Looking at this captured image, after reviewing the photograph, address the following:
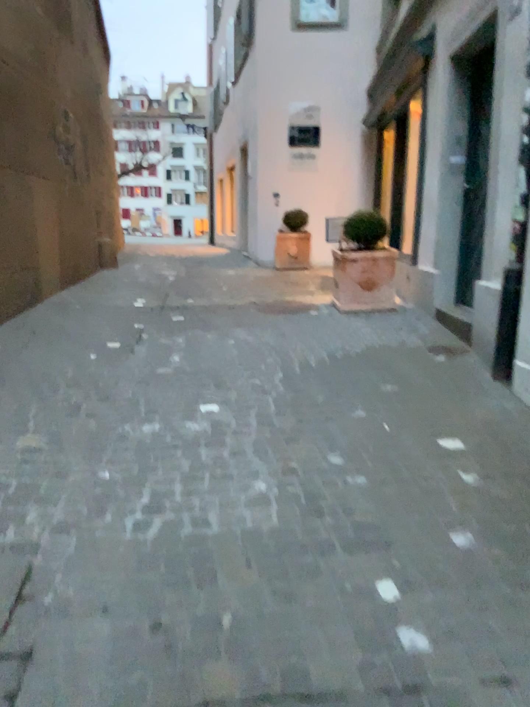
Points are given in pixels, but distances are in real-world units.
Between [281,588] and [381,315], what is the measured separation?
3.44m

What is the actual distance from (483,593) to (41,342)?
349 centimetres

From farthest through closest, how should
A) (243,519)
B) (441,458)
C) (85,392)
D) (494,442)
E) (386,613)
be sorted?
(85,392) > (494,442) > (441,458) > (243,519) > (386,613)

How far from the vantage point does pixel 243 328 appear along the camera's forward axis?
4605mm

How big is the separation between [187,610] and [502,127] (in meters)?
3.24

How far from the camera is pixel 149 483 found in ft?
7.87

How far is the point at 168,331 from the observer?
4586 millimetres

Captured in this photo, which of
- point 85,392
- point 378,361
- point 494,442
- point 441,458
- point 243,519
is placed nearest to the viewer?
point 243,519

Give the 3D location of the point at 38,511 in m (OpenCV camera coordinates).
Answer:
(-0.85, 0.62, 2.19)

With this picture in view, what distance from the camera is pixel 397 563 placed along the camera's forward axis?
6.14 feet

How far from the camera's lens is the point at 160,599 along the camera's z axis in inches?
67.9

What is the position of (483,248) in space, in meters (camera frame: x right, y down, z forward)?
(1.46, -0.65, 3.88)

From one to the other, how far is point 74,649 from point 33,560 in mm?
459

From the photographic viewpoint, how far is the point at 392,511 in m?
2.17

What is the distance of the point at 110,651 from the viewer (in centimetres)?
152

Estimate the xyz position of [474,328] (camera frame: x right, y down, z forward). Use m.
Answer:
(1.40, -0.11, 3.85)

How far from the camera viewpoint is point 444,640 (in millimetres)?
1551

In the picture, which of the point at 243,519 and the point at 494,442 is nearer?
the point at 243,519

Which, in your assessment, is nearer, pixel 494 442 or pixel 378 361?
pixel 494 442

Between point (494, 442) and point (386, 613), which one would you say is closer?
point (386, 613)

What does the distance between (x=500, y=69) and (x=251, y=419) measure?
2587 mm

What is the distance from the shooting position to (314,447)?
8.84ft

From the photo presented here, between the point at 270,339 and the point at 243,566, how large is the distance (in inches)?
101
